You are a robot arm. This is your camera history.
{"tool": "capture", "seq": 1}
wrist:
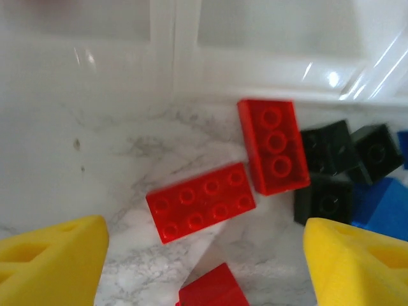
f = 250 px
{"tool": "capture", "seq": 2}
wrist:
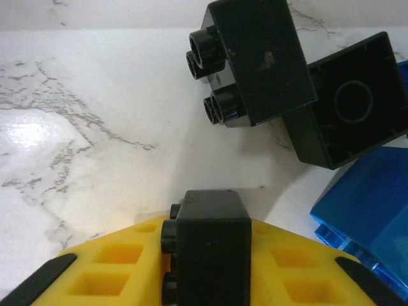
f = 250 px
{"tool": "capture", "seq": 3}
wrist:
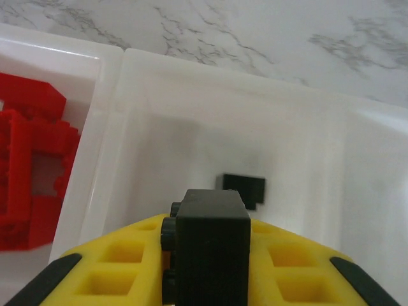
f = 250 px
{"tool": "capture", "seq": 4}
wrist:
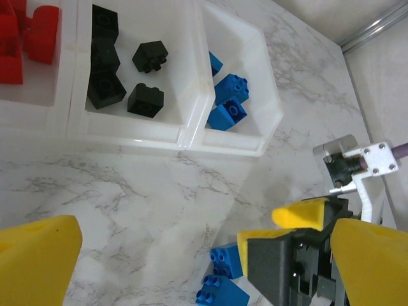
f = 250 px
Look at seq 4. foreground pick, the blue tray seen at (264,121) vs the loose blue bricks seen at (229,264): the loose blue bricks
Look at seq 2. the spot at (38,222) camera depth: 8.8cm
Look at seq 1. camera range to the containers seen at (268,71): 13.7cm
